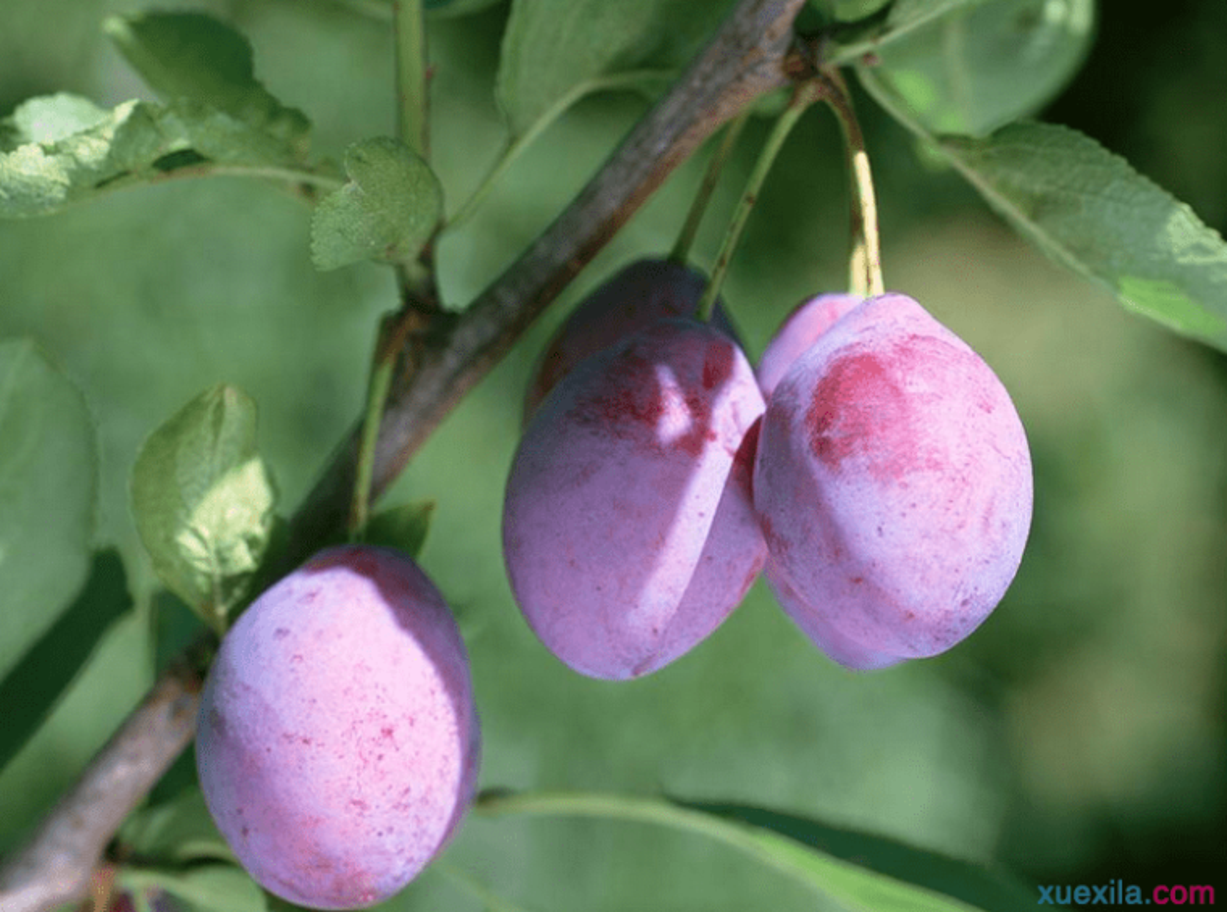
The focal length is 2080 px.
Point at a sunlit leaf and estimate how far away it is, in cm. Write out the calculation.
Position in the image: (204, 502)
Edge pixels: (207, 619), (210, 389)
Size in the image = √((210 − 207)² + (619 − 389)²) = 230 px
True size ≈ 3.3 cm
Distance = focal length × true size ÷ size in the image = 2080 × 3.3 ÷ 230 = 29.8 cm
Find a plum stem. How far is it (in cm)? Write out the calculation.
Position in the image: (753, 191)
Edge pixels: (698, 315), (806, 83)
Size in the image = √((806 − 698)² + (315 − 83)²) = 256 px
True size ≈ 3.6 cm
Distance = focal length × true size ÷ size in the image = 2080 × 3.6 ÷ 256 = 29.2 cm
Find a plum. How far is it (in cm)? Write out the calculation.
Position in the image: (890, 488)
Edge pixels: (887, 665), (893, 294)
Size in the image = √((893 − 887)² + (665 − 294)²) = 371 px
True size ≈ 4.8 cm
Distance = focal length × true size ÷ size in the image = 2080 × 4.8 ÷ 371 = 26.9 cm
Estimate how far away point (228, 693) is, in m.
0.281
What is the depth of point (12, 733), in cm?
33.5
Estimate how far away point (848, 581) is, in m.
0.269
